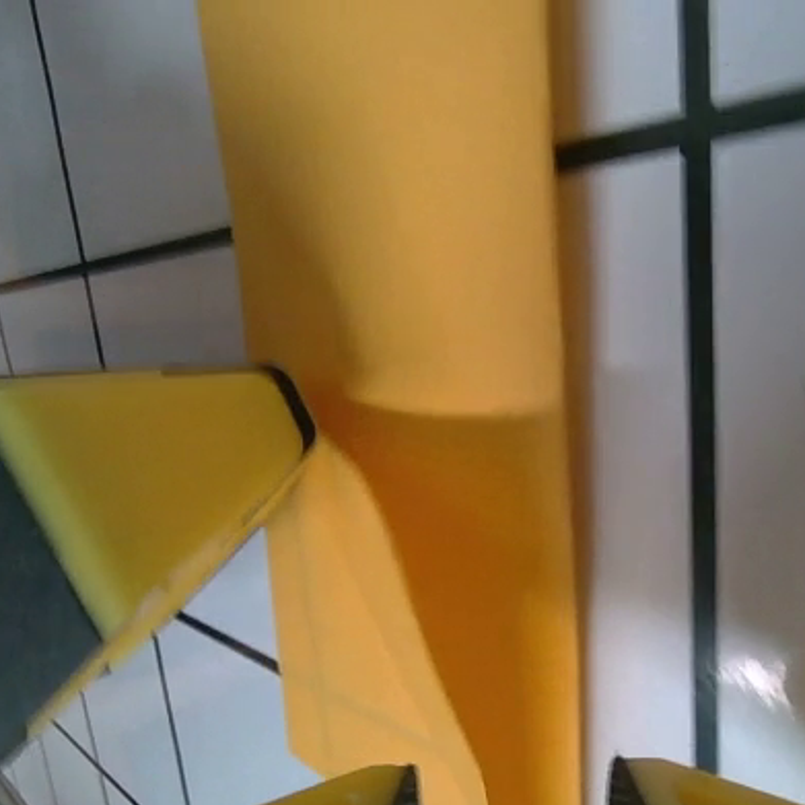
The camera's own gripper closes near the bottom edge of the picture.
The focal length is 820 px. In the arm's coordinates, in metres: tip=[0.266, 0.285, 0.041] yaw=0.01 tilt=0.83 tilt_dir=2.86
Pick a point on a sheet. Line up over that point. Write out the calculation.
Sheet: at (396, 206)
Where the gripper would land: (668, 711)
Offset right in the image ≈ -0.047 m
Offset up in the image ≈ 0.070 m
Image right, in the arm's axes = (cos(yaw), sin(yaw)) = (cos(0.01), sin(0.01)) = (1.000, 0.010)
Image up, in the arm's axes = (-sin(yaw), cos(yaw)) = (-0.010, 1.000)
Move = offset right × image right + offset up × image up = -0.047 × (1.000, 0.010) + 0.070 × (-0.010, 1.000) = (-0.048, 0.070) m
Goal = tip + move = (0.266, 0.285) + (-0.048, 0.070) = (0.218, 0.355) m
Length of the move = √((-0.048)² + 0.070²) = 0.085 m
Lined up already (within 0.02 m)? 0.085 ≥ 0.02, so no
